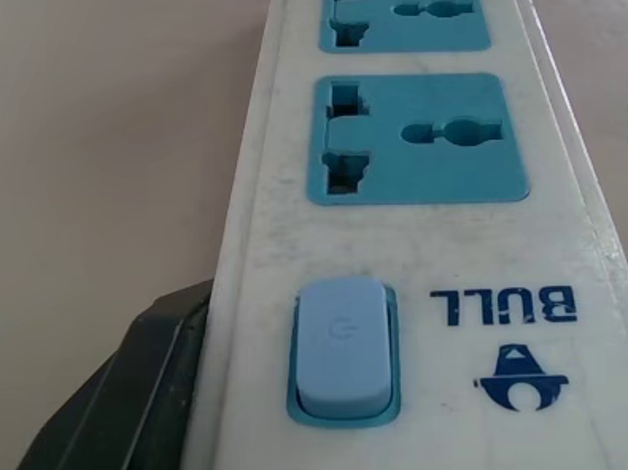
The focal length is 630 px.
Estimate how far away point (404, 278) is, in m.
0.083
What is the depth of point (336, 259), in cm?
8.6
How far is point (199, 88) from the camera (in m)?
0.164
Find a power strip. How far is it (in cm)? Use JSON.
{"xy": [438, 407], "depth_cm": 7.1}
